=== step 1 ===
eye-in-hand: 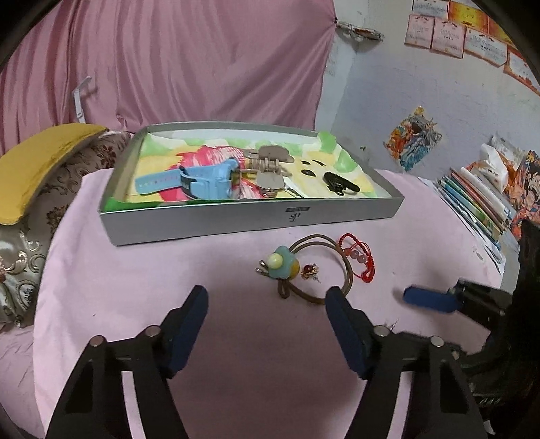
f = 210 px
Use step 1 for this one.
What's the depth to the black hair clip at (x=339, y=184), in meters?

0.288

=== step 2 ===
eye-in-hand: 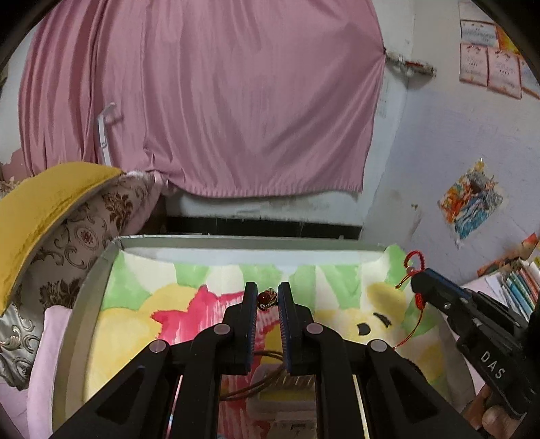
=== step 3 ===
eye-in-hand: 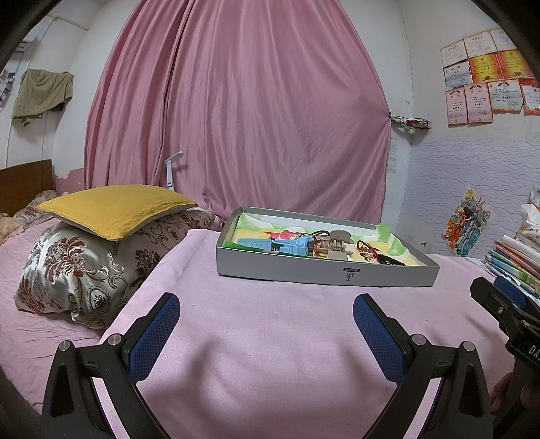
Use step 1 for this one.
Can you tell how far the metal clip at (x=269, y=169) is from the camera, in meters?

0.232

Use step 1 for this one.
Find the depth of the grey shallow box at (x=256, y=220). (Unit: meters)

0.177

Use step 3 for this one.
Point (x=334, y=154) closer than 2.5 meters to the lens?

Yes

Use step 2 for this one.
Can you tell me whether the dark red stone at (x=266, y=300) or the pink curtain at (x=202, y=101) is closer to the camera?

dark red stone

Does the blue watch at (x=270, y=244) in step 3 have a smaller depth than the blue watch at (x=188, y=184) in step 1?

No

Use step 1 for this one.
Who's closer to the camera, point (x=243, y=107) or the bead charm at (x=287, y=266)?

bead charm at (x=287, y=266)

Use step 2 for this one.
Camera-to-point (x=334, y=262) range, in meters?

0.249

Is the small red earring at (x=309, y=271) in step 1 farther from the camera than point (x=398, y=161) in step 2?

No

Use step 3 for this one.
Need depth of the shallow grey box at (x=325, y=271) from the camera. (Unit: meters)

0.239

